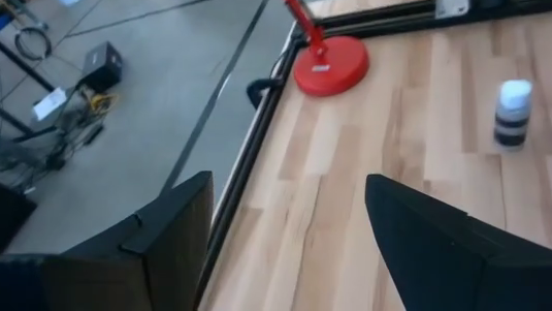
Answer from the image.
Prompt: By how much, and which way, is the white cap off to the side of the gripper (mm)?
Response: Right 271 millimeters

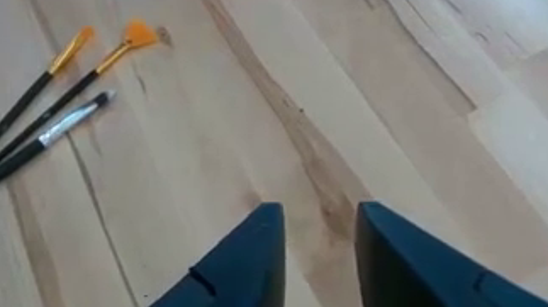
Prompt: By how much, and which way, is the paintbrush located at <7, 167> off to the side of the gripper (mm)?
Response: Left 175 millimeters

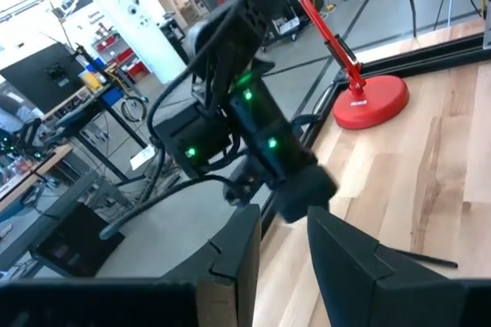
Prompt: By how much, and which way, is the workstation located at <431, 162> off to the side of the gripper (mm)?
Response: Right 242 millimeters

